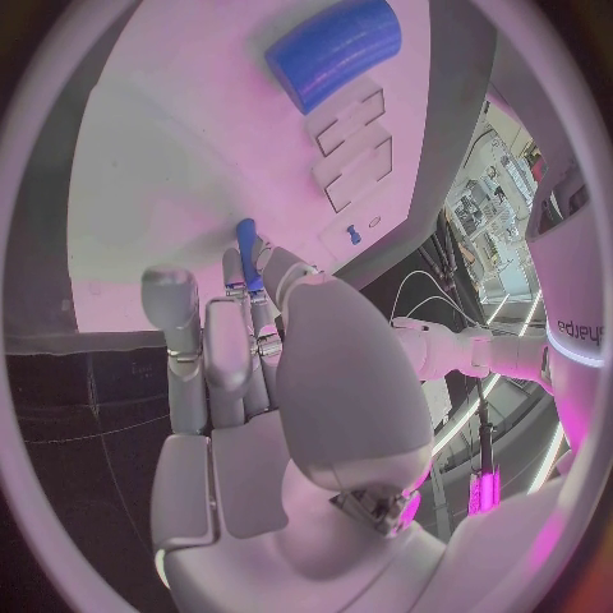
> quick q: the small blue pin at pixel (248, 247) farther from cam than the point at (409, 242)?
no
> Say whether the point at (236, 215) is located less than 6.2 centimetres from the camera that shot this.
no
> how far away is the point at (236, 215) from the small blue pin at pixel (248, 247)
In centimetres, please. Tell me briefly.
From the small blue pin at pixel (248, 247) to the point at (236, 215) it is 2.9 centimetres.
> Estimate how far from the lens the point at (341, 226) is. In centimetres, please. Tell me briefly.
The point at (341, 226) has a depth from the camera of 21.5 centimetres.
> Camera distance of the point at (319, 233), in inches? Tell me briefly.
The point at (319, 233) sits 8.2 inches from the camera.
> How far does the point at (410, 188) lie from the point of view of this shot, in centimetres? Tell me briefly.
The point at (410, 188) has a depth from the camera of 20.7 centimetres.
